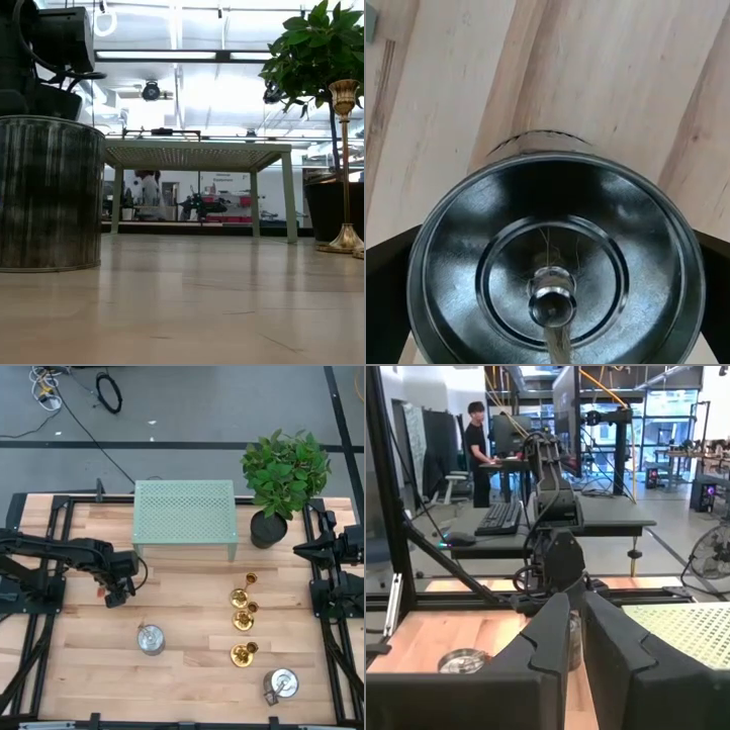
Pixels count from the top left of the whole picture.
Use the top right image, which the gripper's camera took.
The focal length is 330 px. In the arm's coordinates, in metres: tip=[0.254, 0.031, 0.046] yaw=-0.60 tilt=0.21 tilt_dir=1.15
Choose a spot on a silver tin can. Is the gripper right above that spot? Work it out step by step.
Silver tin can: pixel (550, 273)
Going straight down, the gripper lands at: (552, 242)
Error right in the image: about -0.002 m
Error up in the image: about -0.001 m
Image right, in the arm's axes = (cos(yaw), sin(yaw)) = (cos(-0.60), sin(-0.60)) = (0.825, -0.565)
Image up, in the arm's axes = (-sin(yaw), cos(yaw)) = (0.565, 0.825)
Move = error right * image right + error up * image up = -0.002 * (0.825, -0.565) + (-0.001) * (0.565, 0.825) = (-0.002, 0.000) m
Target = tip + move = (0.254, 0.031) + (-0.002, 0.000) = (0.252, 0.031) m
Distance to move = sqrt((-0.002)^2 + 0.000^2) = 0.002 m
Lined up (within 0.02 m)? 0.002 < 0.02, so yes
